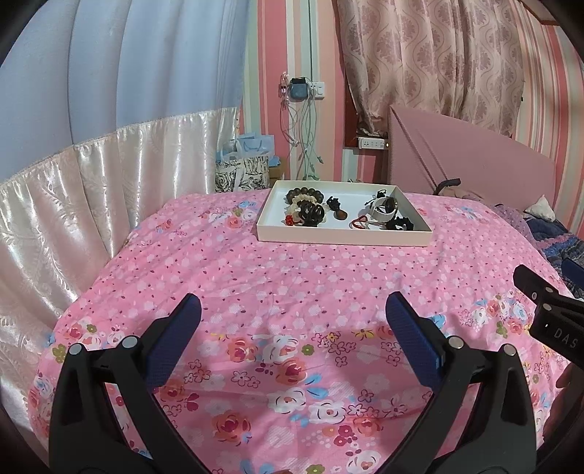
Between pixel [233, 416] and the white tray seen at [343, 237], the greater distance from the camera belongs to the white tray seen at [343, 237].
Between pixel [264, 159] and the bed seen at [292, 284], the one that comes first in depth is the bed seen at [292, 284].
From the viewpoint of this photo, pixel [353, 170] is 121.7 centimeters away.
Of pixel [294, 301] and pixel [392, 159], the one with the larger depth is pixel [392, 159].
Pixel [319, 106] is at a depth of 103.9 centimeters.
The camera sees pixel [345, 214] at a depth of 47.4 centimeters.
As the crow flies, the white tray seen at [343, 237] to the bed seen at [292, 284] is 13.4 centimeters.
